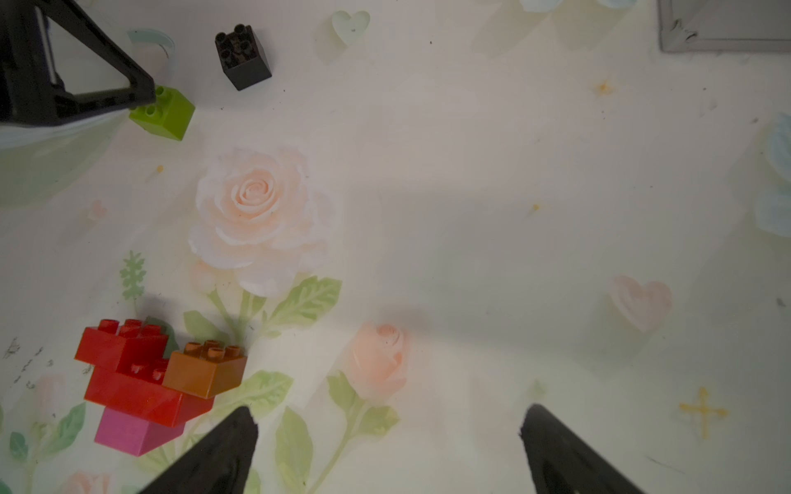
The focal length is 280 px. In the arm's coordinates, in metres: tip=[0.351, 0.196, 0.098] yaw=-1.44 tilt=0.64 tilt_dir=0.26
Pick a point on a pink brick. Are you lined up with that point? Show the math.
Pink brick: pixel (130, 434)
Spot straight below the gripper: (404, 364)
Offset right in the picture: about -0.164 m
Offset up in the picture: about -0.036 m
Picture right, in the arm's axes = (cos(yaw), sin(yaw)) = (cos(-1.44), sin(-1.44)) = (0.130, -0.991)
Picture up, in the arm's axes = (-sin(yaw), cos(yaw)) = (0.991, 0.130)
Move = offset right * picture right + offset up * picture up = -0.164 * (0.130, -0.991) + (-0.036) * (0.991, 0.130) = (-0.057, 0.158) m
Goal = tip + move = (0.351, 0.196) + (-0.057, 0.158) = (0.294, 0.354) m
Distance to move = sqrt((-0.057)^2 + 0.158^2) = 0.168 m
Lined up (within 0.02 m)? 0.168 >= 0.02, so no
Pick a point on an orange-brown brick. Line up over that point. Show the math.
Orange-brown brick: pixel (204, 371)
Spot straight below the gripper: (404, 364)
Offset right in the picture: about -0.119 m
Offset up in the picture: about -0.001 m
Picture right, in the arm's axes = (cos(yaw), sin(yaw)) = (cos(-1.44), sin(-1.44)) = (0.130, -0.991)
Picture up, in the arm's axes = (-sin(yaw), cos(yaw)) = (0.991, 0.130)
Move = offset right * picture right + offset up * picture up = -0.119 * (0.130, -0.991) + (-0.001) * (0.991, 0.130) = (-0.016, 0.118) m
Goal = tip + move = (0.351, 0.196) + (-0.016, 0.118) = (0.335, 0.314) m
Distance to move = sqrt((-0.016)^2 + 0.118^2) = 0.119 m
Lined up to begin with (within 0.02 m)? 0.119 >= 0.02, so no
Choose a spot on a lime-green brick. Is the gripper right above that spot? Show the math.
Lime-green brick: pixel (166, 117)
Spot straight below the gripper: (404, 364)
Offset right in the picture: about -0.185 m
Offset up in the picture: about 0.173 m
Picture right, in the arm's axes = (cos(yaw), sin(yaw)) = (cos(-1.44), sin(-1.44)) = (0.130, -0.991)
Picture up, in the arm's axes = (-sin(yaw), cos(yaw)) = (0.991, 0.130)
Move = offset right * picture right + offset up * picture up = -0.185 * (0.130, -0.991) + 0.173 * (0.991, 0.130) = (0.147, 0.206) m
Goal = tip + move = (0.351, 0.196) + (0.147, 0.206) = (0.498, 0.402) m
Distance to move = sqrt(0.147^2 + 0.206^2) = 0.253 m
Lined up (within 0.02 m)? 0.253 >= 0.02, so no
